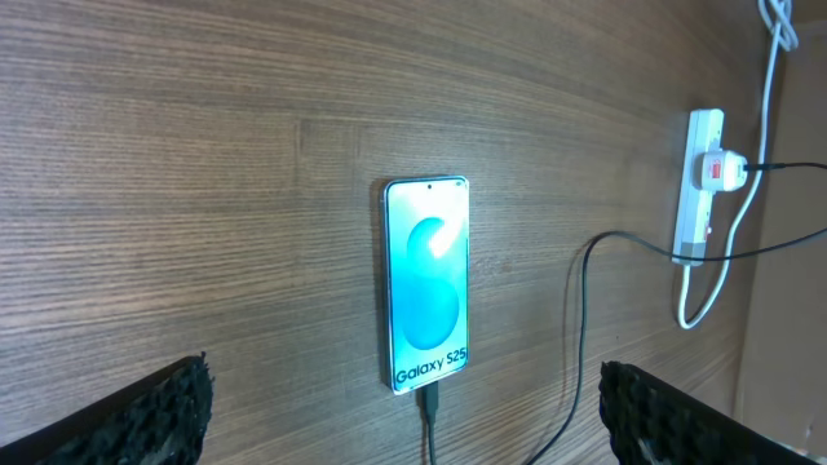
Ignoring sideways offset, the phone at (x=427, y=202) is ahead of the fingertips along the gripper's pointing direction by 188 mm.
To line the gripper up with the phone, it needs to move 9 mm right.
